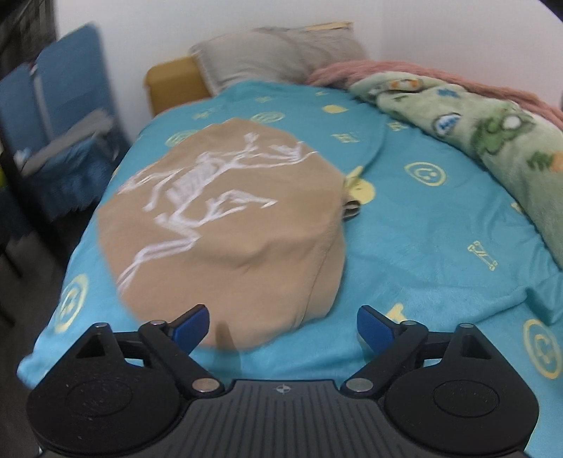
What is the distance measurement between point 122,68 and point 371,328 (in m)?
1.28

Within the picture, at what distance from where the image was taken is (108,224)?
0.717ft

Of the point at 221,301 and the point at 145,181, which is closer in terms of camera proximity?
the point at 221,301

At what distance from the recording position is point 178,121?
63.2cm

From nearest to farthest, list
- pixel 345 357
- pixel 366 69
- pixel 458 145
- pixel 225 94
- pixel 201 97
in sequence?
pixel 345 357 < pixel 458 145 < pixel 366 69 < pixel 225 94 < pixel 201 97

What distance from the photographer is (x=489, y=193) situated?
0.34m

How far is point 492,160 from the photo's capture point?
1.134 feet

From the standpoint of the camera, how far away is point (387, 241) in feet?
0.83

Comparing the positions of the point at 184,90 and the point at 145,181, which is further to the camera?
the point at 184,90

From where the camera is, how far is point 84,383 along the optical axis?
47 millimetres

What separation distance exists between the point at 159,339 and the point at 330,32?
3.869 feet

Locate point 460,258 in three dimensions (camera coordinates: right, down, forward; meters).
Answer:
(0.195, 0.015, 0.242)

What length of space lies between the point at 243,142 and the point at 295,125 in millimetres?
238

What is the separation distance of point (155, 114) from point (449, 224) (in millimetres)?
1044

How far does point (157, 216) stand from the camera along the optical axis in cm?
21.5

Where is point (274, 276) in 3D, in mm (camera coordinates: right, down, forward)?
(-7, 23, 193)

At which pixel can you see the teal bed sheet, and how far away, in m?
[440,226], 0.285 m

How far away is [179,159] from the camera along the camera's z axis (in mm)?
289

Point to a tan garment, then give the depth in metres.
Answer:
[225,226], 0.210 metres
